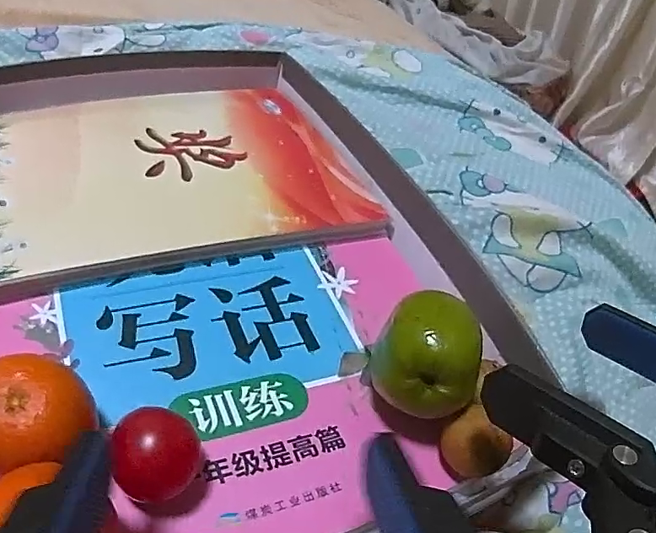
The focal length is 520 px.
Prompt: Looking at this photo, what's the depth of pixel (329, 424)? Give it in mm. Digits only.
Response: 182

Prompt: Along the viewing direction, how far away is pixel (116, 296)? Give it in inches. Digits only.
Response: 7.7

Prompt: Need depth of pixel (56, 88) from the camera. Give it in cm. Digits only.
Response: 27.5

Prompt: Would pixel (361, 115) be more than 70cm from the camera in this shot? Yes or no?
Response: no

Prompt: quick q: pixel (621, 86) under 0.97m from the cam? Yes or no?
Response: no

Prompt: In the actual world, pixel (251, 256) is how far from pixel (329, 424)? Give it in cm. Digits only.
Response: 8.6

